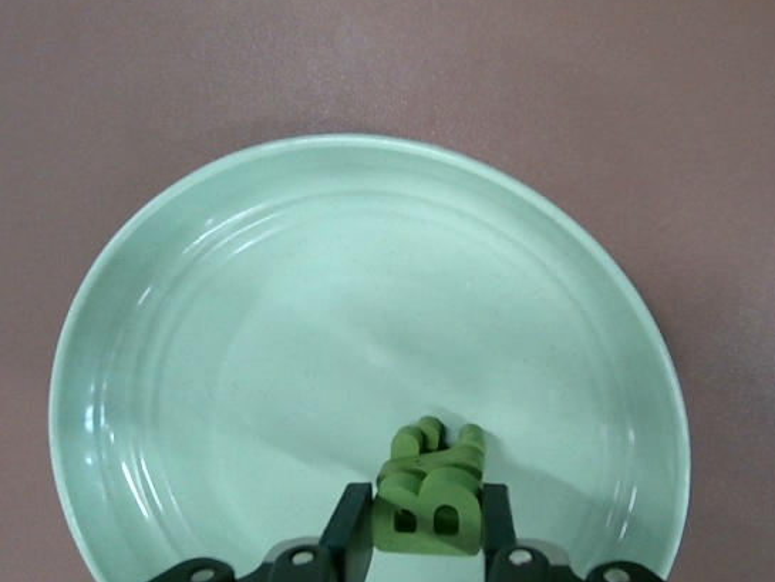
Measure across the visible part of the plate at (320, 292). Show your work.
Physical span: about 18.4 cm
Edge pixels: (53, 372), (666, 349)
Span in pixels = sqrt((666 - 53)^2 + (372 - 349)^2) = 613 px
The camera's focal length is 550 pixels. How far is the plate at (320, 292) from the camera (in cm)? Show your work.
Distance from the camera = focal length * physical span / span in pixels = 550 * 18.4 / 613 = 16.5 cm
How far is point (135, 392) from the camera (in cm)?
18.8
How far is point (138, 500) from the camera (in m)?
0.19
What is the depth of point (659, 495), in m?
0.17
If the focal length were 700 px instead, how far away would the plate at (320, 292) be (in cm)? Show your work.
Distance from the camera = focal length * physical span / span in pixels = 700 * 18.4 / 613 = 21.0 cm
